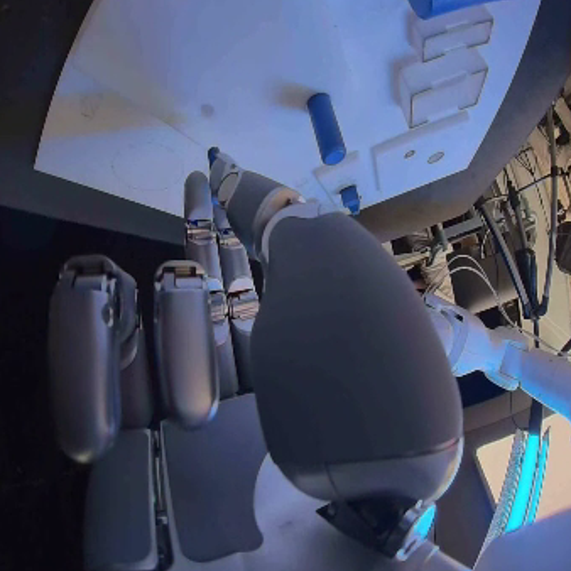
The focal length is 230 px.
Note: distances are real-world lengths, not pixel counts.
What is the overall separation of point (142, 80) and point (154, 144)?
0.169 feet

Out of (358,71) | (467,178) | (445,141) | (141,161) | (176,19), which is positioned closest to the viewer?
(176,19)

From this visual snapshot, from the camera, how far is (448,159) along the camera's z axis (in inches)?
9.71

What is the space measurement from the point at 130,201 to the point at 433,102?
282 mm

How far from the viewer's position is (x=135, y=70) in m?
0.08

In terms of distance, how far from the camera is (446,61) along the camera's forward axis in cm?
10.0

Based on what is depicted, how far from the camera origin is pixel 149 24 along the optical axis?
66 mm

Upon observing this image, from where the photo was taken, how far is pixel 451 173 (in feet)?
0.96

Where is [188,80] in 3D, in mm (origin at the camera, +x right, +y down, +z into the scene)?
(-56, -95, 103)

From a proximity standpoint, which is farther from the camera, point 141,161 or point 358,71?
point 141,161

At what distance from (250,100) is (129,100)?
79 millimetres

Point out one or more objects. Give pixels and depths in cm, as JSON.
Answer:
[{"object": "peg", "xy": [323, 129], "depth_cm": 12.1}]

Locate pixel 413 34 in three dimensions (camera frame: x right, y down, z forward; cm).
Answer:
(8.3, -12.3, 9.4)

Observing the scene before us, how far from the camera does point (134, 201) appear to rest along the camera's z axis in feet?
0.63

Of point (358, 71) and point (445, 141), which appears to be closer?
point (358, 71)

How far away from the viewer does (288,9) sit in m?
0.08

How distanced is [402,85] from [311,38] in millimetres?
79

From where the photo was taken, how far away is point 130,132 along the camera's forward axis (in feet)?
0.39
